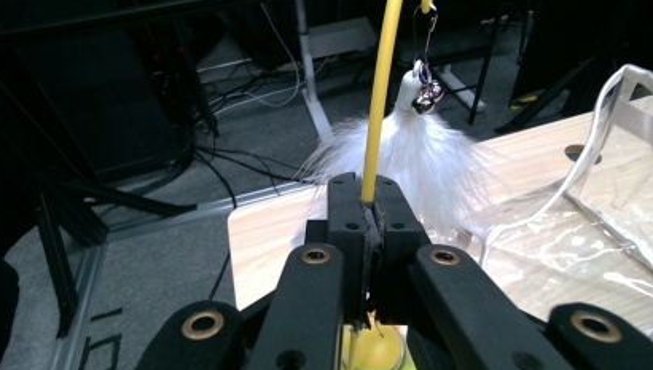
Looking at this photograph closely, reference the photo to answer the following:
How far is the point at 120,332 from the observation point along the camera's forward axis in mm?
1073

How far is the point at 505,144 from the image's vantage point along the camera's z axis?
56.9 centimetres

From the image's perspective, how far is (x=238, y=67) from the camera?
224.8cm

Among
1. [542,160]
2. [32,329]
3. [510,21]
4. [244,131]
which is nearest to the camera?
[542,160]

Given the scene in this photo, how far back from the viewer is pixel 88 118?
51.41 inches

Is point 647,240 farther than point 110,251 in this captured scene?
No

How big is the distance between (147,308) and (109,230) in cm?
44.2

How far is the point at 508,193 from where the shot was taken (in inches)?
19.36

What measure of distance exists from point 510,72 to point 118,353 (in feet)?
7.147

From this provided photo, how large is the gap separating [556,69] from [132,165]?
180.8 cm

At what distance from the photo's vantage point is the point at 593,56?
133.0 cm

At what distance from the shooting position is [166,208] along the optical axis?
1.359 meters

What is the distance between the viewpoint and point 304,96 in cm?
190.8

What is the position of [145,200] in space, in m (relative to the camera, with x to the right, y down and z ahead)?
(-0.689, 0.058, 1.319)

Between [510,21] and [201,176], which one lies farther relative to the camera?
[510,21]

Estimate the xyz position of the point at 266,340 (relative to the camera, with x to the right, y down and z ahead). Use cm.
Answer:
(-0.9, 2.3, 5.1)

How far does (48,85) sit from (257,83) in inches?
44.00

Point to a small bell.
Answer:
(426,90)
